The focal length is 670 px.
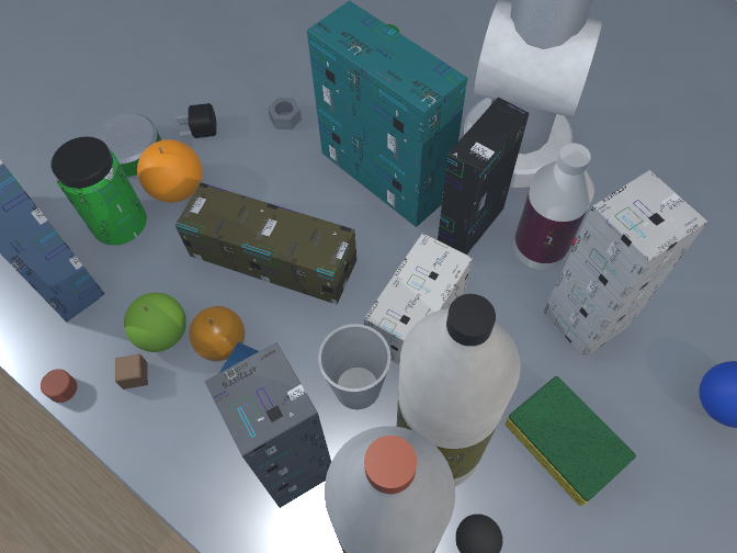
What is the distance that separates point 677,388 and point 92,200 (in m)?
0.67

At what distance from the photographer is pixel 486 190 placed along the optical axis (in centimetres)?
71.9

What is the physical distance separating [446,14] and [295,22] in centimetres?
22.8

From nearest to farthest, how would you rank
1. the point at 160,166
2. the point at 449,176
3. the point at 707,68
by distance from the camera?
the point at 449,176, the point at 160,166, the point at 707,68

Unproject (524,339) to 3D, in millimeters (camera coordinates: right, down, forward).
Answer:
(175, 71, 756)

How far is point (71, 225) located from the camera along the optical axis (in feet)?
2.77

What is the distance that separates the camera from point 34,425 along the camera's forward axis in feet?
5.39

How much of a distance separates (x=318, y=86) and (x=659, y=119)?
467mm

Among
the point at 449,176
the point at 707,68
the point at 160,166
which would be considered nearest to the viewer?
the point at 449,176

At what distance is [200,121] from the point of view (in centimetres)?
88.0

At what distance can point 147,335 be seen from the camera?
2.335ft

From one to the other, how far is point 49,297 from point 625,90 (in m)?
0.78

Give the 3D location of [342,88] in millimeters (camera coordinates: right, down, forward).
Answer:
(-28, -206, 739)

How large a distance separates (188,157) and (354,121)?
0.692 ft

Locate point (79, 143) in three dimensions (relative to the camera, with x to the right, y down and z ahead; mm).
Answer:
(-318, -147, 739)

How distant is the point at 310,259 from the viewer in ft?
2.40

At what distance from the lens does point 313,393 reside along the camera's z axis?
2.397ft

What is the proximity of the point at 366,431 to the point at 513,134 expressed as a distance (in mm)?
366

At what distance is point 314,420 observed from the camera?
1.702 feet

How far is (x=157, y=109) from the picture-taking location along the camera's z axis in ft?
3.07

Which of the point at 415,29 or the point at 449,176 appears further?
the point at 415,29
